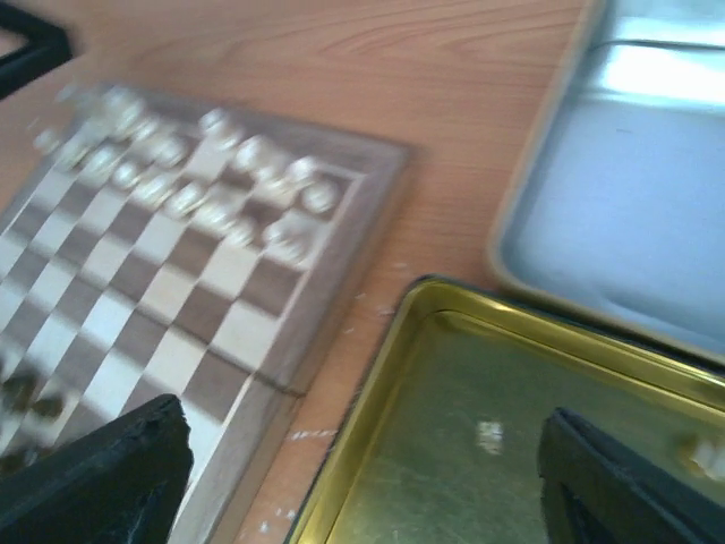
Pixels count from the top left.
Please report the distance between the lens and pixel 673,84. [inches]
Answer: Maybe 9.3 in.
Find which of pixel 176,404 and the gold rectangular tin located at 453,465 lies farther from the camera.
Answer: The gold rectangular tin located at 453,465 is the farther one.
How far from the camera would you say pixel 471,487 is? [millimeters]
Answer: Pixel 471,487 sits about 194 mm away.
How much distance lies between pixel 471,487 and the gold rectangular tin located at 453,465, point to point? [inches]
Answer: Close to 0.5 in.
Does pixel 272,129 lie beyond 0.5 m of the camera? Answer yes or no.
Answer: No
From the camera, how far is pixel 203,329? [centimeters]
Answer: Roughly 24.1 cm from the viewpoint.
